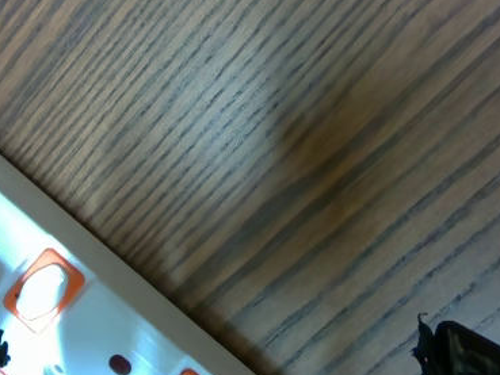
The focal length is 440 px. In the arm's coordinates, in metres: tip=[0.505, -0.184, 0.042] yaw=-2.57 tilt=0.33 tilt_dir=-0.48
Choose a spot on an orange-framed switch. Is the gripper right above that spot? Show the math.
Orange-framed switch: pixel (49, 259)
Going straight down, the gripper lands at: (242, 270)
Gap right in the picture ≈ -0.056 m
Gap up in the picture ≈ 0.006 m
Picture right, in the arm's axes = (cos(yaw), sin(yaw)) = (cos(-2.57), sin(-2.57)) = (-0.841, -0.541)
Picture up, in the arm's axes = (-sin(yaw), cos(yaw)) = (0.541, -0.841)
Move = gap right × picture right + gap up × picture up = -0.056 × (-0.841, -0.541) + 0.006 × (0.541, -0.841) = (0.050, 0.025) m
Target = tip + move = (0.505, -0.184) + (0.050, 0.025) = (0.555, -0.159) m
Length of the move = √(0.050² + 0.025²) = 0.056 m
Lined up (within 0.02 m)? 0.056 ≥ 0.02, so no
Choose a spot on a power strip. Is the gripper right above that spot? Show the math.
Power strip: pixel (118, 366)
Going straight down, the gripper lands at: (242, 270)
Gap right in the picture ≈ -0.033 m
Gap up in the picture ≈ -0.023 m
Picture right, in the arm's axes = (cos(yaw), sin(yaw)) = (cos(-2.57), sin(-2.57)) = (-0.841, -0.541)
Picture up, in the arm's axes = (-sin(yaw), cos(yaw)) = (0.541, -0.841)
Move = gap right × picture right + gap up × picture up = -0.033 × (-0.841, -0.541) + (-0.023) × (0.541, -0.841) = (0.015, 0.037) m
Target = tip + move = (0.505, -0.184) + (0.015, 0.037) = (0.520, -0.147) m
Length of the move = √(0.015² + 0.037²) = 0.040 m
Lined up (within 0.02 m)? 0.040 ≥ 0.02, so no
